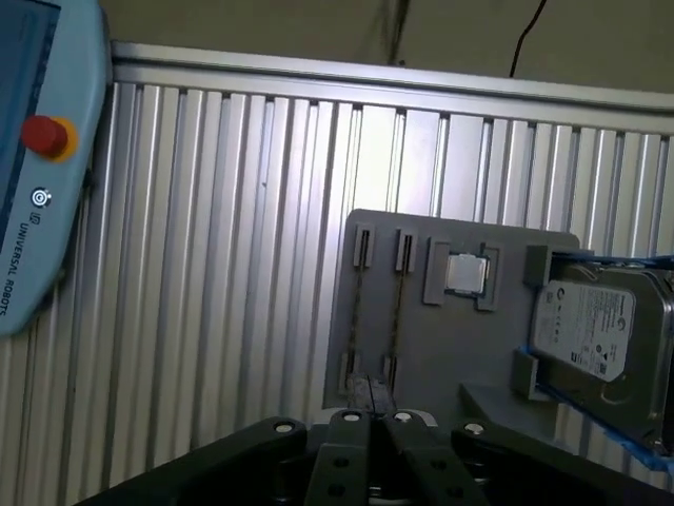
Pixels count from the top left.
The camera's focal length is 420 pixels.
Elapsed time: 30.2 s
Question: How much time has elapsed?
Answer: The elapsed time is 30.2 s.

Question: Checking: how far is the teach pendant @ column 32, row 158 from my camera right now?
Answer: 0.340 m

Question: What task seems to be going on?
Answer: Handling computer parts in a holder

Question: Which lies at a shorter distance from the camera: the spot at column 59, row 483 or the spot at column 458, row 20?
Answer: The spot at column 59, row 483

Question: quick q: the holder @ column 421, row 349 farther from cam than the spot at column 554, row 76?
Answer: No

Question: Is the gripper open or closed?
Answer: The gripper looks closed, with its fingertips together.

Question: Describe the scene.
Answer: A robot gripper reaches in from the bottom over a ridged metal work surface. On the right, a grey plate holds two thin upright strips and a square chip, with a hard drive in a blue-edged frame beside it. A light blue Universal Robots control pendant with a red button is at the upper left.

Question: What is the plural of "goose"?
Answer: The plural of "goose" is "geese".

